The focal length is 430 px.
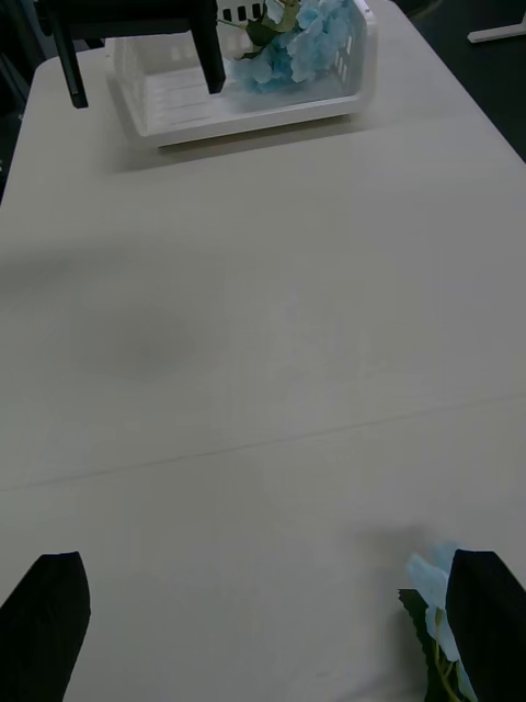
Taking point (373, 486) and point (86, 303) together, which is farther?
point (86, 303)

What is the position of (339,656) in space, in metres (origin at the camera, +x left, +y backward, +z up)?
(-0.059, -0.305, -0.218)

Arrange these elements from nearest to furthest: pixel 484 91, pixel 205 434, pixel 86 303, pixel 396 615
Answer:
pixel 396 615 < pixel 205 434 < pixel 86 303 < pixel 484 91

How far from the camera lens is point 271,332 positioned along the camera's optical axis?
460 millimetres

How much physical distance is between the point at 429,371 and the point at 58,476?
36.5 centimetres

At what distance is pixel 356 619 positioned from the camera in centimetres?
31.6

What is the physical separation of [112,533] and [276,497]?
0.471 feet

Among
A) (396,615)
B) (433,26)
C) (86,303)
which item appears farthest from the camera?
(433,26)

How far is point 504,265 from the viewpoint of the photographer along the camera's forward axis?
0.478 meters

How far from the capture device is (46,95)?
79.9 cm

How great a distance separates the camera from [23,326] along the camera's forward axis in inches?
19.65

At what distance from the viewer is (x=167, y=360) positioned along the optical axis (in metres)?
0.454

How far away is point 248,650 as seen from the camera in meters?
0.312

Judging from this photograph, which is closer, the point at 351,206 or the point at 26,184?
the point at 351,206

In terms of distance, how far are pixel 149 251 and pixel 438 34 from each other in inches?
103.92

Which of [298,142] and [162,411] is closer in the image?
[162,411]

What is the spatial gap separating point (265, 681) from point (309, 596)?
63mm

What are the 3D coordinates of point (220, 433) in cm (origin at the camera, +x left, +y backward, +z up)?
(3.4, -40.5, -7.6)

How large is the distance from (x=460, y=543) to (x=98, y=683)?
292 mm

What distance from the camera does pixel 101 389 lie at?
44.3cm

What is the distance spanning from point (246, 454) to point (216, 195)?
370mm

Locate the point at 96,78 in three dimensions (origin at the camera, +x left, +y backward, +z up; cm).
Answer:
(30.6, -81.4, 52.4)

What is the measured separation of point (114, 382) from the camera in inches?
17.57
